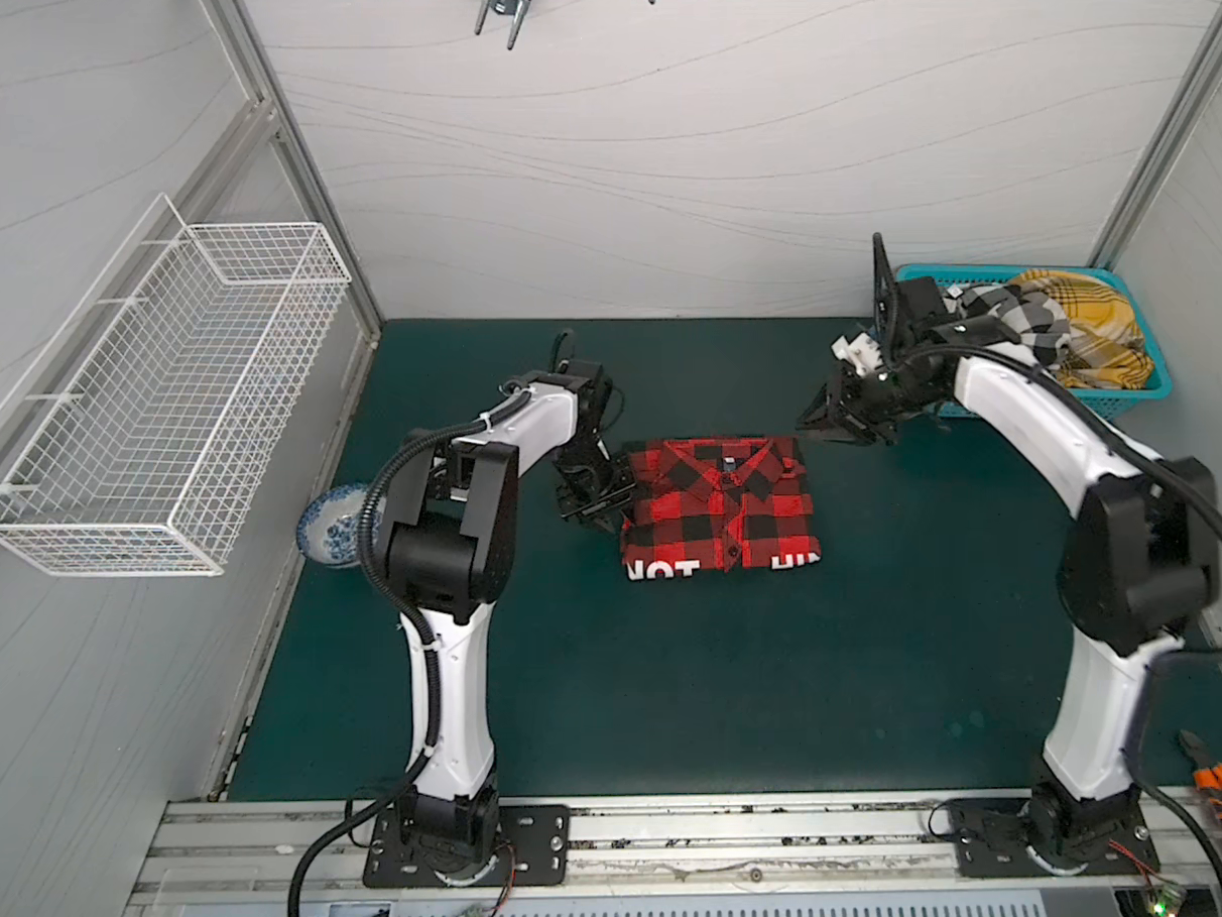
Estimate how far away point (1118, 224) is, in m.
1.123
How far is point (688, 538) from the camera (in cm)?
95.8
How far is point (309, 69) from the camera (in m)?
0.941
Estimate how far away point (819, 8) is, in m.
0.894
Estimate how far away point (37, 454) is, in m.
0.597
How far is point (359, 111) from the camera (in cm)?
98.8
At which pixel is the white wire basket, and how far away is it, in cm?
(153, 430), 70.2 cm
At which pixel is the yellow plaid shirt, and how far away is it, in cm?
(1106, 346), 107.0 cm
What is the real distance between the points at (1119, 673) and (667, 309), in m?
0.862
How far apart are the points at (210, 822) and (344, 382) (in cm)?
63.3
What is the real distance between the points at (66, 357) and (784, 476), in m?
0.786
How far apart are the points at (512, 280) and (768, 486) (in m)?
0.552
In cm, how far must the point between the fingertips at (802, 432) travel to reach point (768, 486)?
12.1
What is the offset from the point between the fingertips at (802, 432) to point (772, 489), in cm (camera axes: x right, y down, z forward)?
-2.7, 8.3, 8.9
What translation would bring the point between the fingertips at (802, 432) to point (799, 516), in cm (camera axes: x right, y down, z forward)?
0.4, 11.3, 5.7
